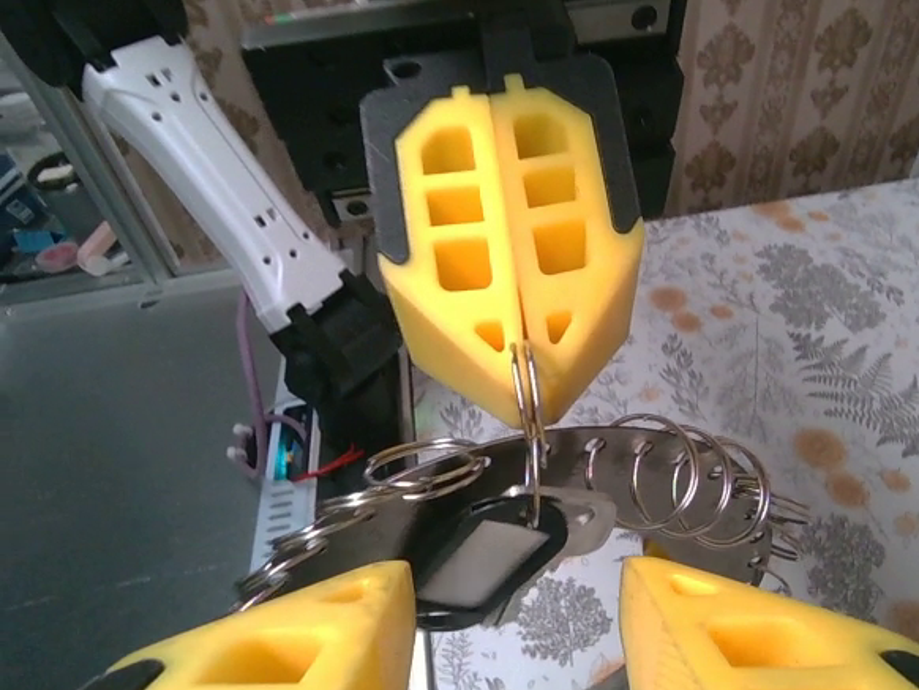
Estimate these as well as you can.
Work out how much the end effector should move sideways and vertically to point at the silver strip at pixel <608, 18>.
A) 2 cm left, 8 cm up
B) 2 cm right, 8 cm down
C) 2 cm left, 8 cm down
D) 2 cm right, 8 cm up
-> D)
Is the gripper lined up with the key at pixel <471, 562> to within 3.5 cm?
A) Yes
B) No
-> A)
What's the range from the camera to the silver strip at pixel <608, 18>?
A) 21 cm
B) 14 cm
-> B)
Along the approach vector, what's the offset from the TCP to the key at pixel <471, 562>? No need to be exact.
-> 2 cm.
